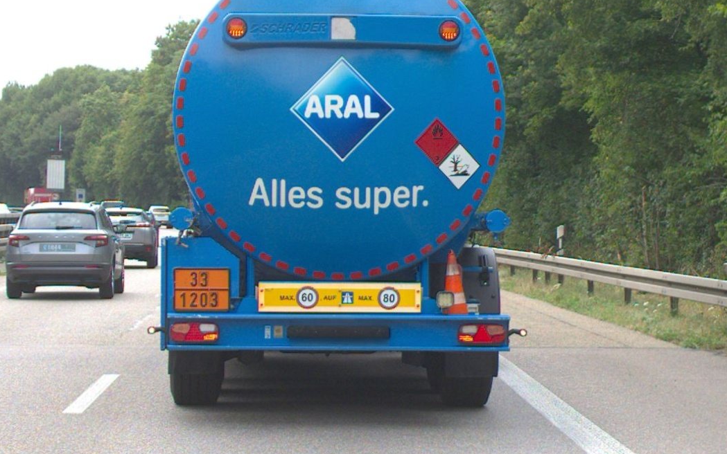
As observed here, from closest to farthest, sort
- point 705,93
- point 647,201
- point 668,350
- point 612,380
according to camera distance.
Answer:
point 612,380, point 668,350, point 705,93, point 647,201

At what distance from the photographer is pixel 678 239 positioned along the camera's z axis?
49.9 m

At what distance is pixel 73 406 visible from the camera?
1849cm

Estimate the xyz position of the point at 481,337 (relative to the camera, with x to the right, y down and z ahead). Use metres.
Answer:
(0.79, 0.74, 15.96)

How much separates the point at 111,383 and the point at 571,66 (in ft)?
131

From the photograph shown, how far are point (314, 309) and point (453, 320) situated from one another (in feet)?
8.29

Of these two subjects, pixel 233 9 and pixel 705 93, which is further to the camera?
pixel 705 93

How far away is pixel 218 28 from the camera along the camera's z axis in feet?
53.3

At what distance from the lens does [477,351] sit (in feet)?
52.4

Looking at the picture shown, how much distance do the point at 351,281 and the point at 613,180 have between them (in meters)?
44.1

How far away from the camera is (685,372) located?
75.0 feet

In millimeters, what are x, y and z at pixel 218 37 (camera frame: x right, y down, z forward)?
(-988, -1292, 16238)

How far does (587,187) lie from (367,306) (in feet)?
154

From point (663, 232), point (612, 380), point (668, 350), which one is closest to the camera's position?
point (612, 380)

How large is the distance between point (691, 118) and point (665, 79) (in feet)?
22.2

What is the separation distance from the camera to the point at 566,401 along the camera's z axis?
19.4 m

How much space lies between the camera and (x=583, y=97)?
59952mm

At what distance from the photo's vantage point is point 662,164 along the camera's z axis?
2078 inches

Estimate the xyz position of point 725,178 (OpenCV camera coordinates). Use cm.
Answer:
(714, -95, 4680)

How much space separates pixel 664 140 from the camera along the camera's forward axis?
49532 millimetres

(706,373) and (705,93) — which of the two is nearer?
(706,373)

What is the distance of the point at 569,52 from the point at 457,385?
4125 cm
